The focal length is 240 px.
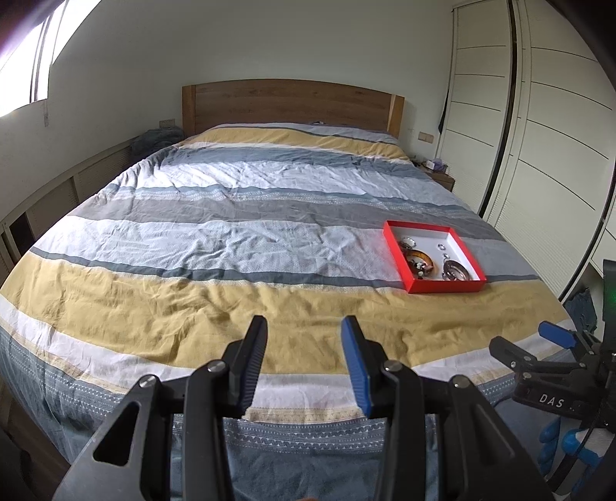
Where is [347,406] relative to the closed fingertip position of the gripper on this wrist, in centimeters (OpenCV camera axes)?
(5.2, 14.0, 11.1)

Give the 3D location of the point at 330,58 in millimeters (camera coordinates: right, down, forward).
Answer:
(209, -1619, 1390)

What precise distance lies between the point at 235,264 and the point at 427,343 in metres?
0.367

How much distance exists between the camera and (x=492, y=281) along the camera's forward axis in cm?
44.9

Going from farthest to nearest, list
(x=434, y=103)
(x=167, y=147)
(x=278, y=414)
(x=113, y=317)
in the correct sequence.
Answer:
1. (x=434, y=103)
2. (x=167, y=147)
3. (x=113, y=317)
4. (x=278, y=414)

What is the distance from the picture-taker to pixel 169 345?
28.2cm

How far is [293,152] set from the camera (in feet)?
3.948

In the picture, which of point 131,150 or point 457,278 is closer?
point 457,278

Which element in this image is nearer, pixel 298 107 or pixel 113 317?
pixel 113 317

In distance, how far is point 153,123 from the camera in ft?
5.090

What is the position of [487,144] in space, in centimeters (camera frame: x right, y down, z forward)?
(136.9, -86.6, 122.2)

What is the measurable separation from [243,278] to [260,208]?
0.276 m

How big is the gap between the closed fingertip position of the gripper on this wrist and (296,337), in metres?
0.200

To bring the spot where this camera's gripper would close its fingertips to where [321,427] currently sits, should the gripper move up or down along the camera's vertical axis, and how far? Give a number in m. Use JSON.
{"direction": "down", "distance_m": 0.153}

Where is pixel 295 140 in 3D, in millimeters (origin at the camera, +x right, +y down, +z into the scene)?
(-59, -764, 1384)

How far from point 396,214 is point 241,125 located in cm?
130.5

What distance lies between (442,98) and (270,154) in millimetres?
1820

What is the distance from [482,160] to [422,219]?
4.388 feet

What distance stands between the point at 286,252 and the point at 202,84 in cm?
187.7

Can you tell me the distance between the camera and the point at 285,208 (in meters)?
0.629

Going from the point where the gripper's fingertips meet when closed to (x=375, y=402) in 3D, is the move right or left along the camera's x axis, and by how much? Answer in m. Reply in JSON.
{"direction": "right", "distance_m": 0.022}

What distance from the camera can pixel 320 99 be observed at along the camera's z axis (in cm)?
157.5

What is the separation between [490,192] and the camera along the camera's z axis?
1300mm

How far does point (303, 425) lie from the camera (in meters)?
0.217

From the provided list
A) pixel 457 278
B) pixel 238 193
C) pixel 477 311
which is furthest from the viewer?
pixel 238 193

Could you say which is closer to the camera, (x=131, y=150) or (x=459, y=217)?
(x=459, y=217)

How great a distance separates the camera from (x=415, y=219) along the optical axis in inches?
26.03
